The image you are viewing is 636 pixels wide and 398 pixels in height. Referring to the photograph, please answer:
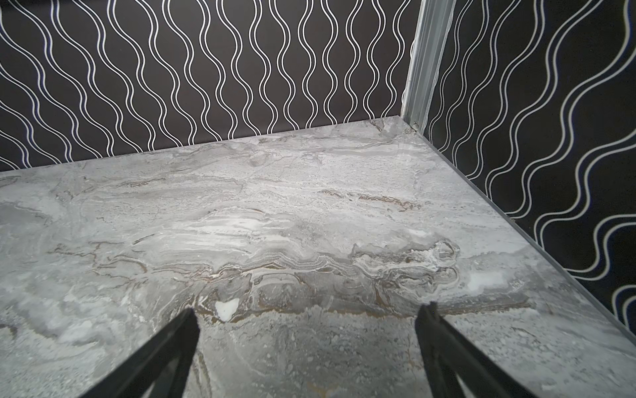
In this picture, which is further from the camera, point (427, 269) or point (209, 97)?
point (209, 97)

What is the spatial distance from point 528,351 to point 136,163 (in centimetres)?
53.4

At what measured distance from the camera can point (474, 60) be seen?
0.317 metres

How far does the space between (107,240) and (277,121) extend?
1.065ft

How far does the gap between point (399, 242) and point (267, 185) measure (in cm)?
18.3

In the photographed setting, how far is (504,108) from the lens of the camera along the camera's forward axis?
28.0 cm

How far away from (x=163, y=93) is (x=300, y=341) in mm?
449

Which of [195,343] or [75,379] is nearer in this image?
[195,343]

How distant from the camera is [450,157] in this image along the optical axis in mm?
396

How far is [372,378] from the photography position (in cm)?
15.2

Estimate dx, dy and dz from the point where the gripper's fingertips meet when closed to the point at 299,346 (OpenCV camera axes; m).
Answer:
(-0.004, 0.059, 0.076)

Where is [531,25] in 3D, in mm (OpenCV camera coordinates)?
(240, -167, 237)

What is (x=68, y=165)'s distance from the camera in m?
0.409

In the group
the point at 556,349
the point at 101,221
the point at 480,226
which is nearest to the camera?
the point at 556,349

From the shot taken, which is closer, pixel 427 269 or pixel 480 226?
pixel 427 269

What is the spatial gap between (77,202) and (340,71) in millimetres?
465

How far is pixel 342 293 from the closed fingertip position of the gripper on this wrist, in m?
0.111

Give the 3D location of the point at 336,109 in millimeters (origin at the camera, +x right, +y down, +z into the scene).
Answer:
(61, -161, 455)

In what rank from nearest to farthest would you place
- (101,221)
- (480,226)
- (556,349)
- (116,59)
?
(556,349)
(480,226)
(101,221)
(116,59)

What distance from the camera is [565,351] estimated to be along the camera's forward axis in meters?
0.154

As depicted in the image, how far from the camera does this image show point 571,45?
206 millimetres

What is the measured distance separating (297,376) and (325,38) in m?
0.437

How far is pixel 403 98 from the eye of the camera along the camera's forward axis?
453 mm

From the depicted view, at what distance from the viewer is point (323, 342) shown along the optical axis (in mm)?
171

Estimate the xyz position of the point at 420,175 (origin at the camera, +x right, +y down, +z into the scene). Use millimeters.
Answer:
(155, -23, 302)

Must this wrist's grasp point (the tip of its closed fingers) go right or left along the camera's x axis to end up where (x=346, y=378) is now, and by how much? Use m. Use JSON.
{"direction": "right", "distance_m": 0.029}

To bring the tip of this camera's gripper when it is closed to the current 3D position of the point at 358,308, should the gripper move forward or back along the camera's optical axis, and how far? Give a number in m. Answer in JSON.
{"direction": "forward", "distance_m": 0.092}
